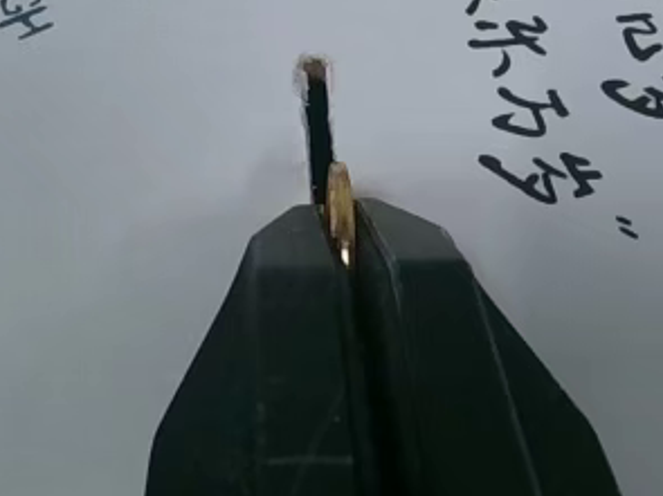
Question: How far do you reckon the spot at pixel (567, 218) is from the gold coin at (335, 218), in inches?
Answer: 1.1 inches.

Question: How far do you reckon the spot at pixel (185, 37) is from the spot at pixel (32, 443), in inches?
Answer: 2.3 inches.

Question: How far do you reckon the spot at pixel (369, 227) is from the spot at pixel (353, 37), in inches?
Answer: 1.4 inches.

Question: How far do you reckon the spot at pixel (509, 10) is from the spot at pixel (162, 72), in inches?
Answer: 1.9 inches.

Question: Tell me how far into the scene the gold coin at (335, 218) sits, measured from the camera. (Unit: inches)
Answer: 3.9 inches.

Question: Work out how far the spot at pixel (509, 10) is from the camera's viewpoint. (Unit: inches)
Answer: 4.8 inches.

